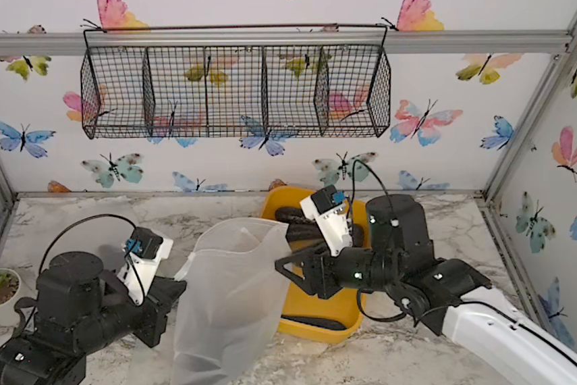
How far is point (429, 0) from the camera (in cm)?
91.6
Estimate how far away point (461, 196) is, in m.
1.24
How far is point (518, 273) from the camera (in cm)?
113.6
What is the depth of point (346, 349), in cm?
97.4
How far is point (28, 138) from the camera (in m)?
1.15
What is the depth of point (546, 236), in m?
1.07
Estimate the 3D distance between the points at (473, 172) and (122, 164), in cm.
84.4
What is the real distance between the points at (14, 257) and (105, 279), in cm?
64.3
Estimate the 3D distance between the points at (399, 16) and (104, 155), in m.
0.69
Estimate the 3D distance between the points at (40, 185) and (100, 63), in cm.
41.1
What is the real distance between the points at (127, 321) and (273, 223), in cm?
30.0
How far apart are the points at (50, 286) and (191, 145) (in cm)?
70.6
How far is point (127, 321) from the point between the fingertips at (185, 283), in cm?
12.5
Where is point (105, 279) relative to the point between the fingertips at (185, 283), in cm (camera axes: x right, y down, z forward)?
-7.5, -1.7, -16.2
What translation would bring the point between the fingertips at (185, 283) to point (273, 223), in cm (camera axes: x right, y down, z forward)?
13.4, -8.9, 8.5
